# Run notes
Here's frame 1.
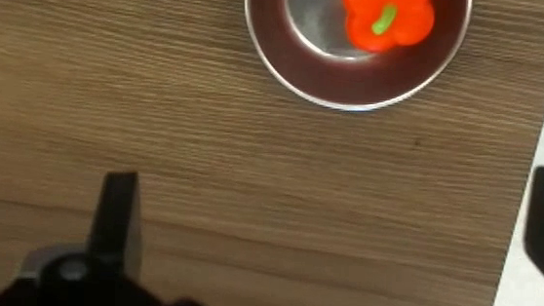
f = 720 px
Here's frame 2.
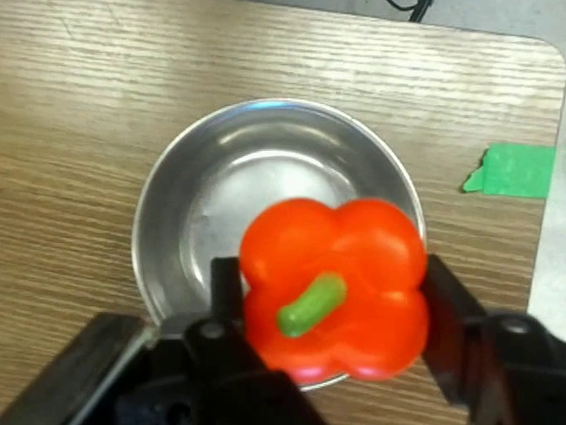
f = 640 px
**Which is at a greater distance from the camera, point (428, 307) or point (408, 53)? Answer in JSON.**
{"answer": "point (408, 53)"}

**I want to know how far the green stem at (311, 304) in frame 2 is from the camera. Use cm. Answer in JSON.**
{"answer_cm": 15.0}

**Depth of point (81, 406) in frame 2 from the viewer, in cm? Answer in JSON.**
{"answer_cm": 9.8}

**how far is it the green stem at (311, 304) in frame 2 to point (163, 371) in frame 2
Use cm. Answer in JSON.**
{"answer_cm": 4.4}

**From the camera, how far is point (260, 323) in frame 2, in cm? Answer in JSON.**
{"answer_cm": 15.7}

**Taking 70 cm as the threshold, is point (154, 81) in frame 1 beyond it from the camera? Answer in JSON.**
{"answer": false}

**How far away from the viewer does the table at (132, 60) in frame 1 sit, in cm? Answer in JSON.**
{"answer_cm": 45.4}

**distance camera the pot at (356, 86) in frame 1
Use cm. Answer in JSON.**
{"answer_cm": 43.5}

